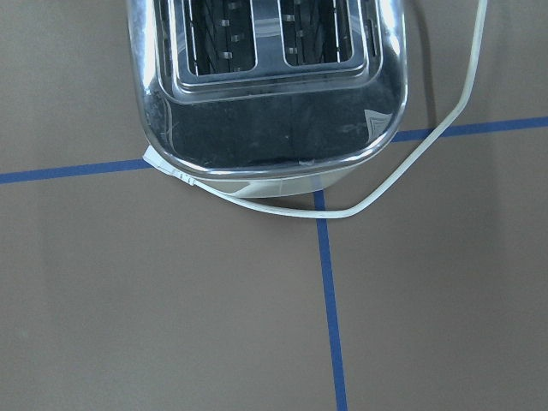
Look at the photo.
Query: I need the actual distance from the spot at (x=345, y=119) to the spot at (x=196, y=342), not the on-screen one. Measure in millimeters. Return JSON.
Result: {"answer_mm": 281}
Query: Let me know the depth of the spot at (x=345, y=119). Measure in millimeters. Return JSON.
Result: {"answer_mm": 217}
Query: In this photo, does the spot at (x=247, y=253) lie less than 200 millimeters from the point the shot was taken from? Return JSON.
Result: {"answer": false}
Query: What is the distance between the spot at (x=50, y=76) and the spot at (x=256, y=161), measured point to point in millimeters? Return JSON.
Result: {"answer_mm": 315}
Query: Tell which is farther away: the spot at (x=196, y=342) or the spot at (x=256, y=161). Return JSON.
Result: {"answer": "spot at (x=196, y=342)"}
Query: What depth does the camera see the spot at (x=422, y=218) at in millimeters? Return JSON.
Result: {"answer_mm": 396}
Query: From this vantage point, how far off is the spot at (x=139, y=21) in millimeters? Return JSON.
Result: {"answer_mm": 223}
Query: depth of the spot at (x=50, y=76)
Measure in millimeters. Return JSON.
Result: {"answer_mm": 412}
